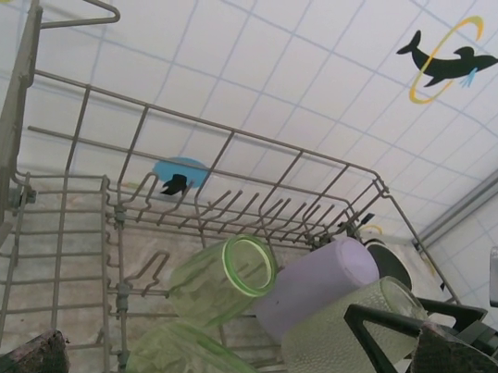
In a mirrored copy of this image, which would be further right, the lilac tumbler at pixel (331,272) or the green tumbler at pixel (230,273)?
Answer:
the green tumbler
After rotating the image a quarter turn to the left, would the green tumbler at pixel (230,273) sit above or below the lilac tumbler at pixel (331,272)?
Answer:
below
